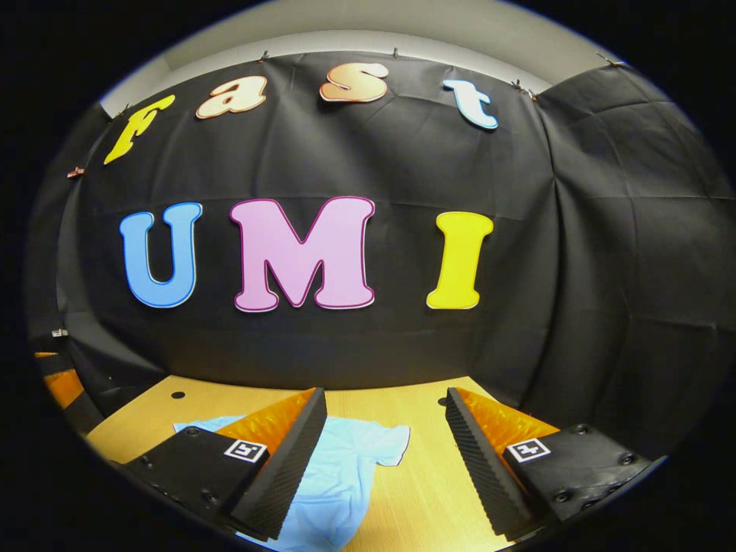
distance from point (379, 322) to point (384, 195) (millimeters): 320
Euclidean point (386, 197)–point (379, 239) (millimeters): 99
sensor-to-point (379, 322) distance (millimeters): 564
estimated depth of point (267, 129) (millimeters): 370
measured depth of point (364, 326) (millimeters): 562
